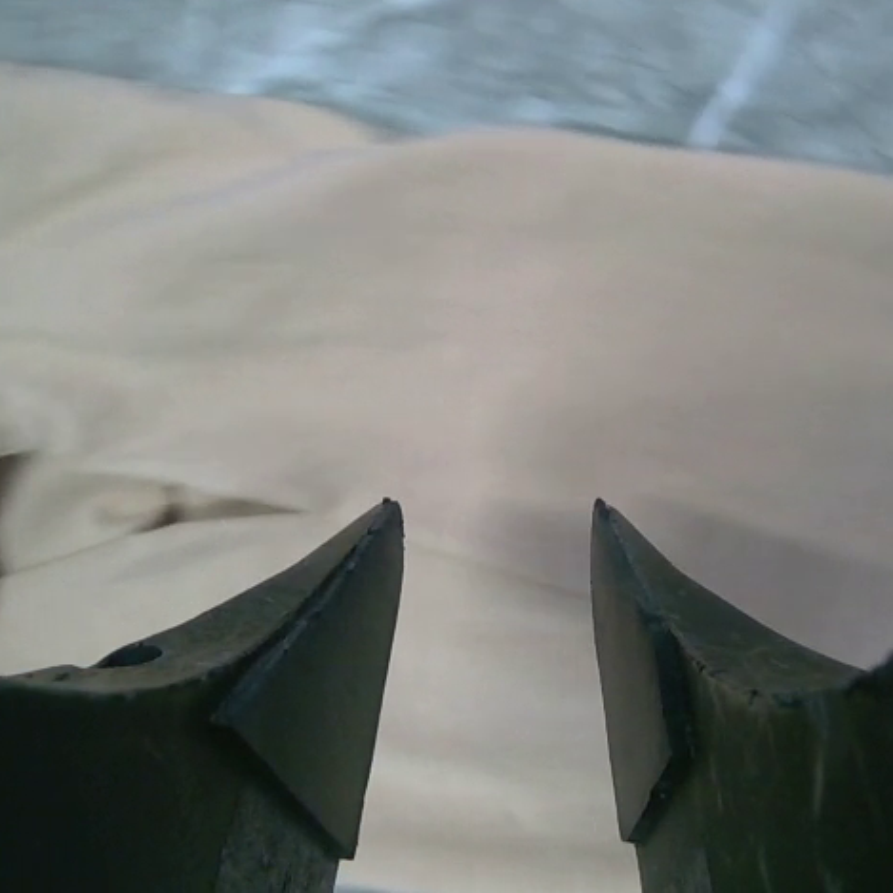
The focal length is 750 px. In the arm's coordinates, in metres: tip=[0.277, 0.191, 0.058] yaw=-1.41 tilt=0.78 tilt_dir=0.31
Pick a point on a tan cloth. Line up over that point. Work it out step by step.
Tan cloth: pixel (235, 317)
Going straight down, the gripper lands at: (528, 482)
Gap right in the picture ~ -0.080 m
Gap up in the picture ~ 0.043 m
Picture right, in the arm's axes = (cos(yaw), sin(yaw)) = (cos(-1.41), sin(-1.41)) = (0.160, -0.987)
Picture up, in the arm's axes = (-sin(yaw), cos(yaw)) = (0.987, 0.160)
Move = gap right * picture right + gap up * picture up = -0.080 * (0.160, -0.987) + 0.043 * (0.987, 0.160) = (0.030, 0.086) m
Goal = tip + move = (0.277, 0.191) + (0.030, 0.086) = (0.307, 0.277) m
Length of the move = sqrt(0.030**2 + 0.086**2) = 0.091 m
Lined up to begin with (within 0.02 m)? 0.091 >= 0.02, so no
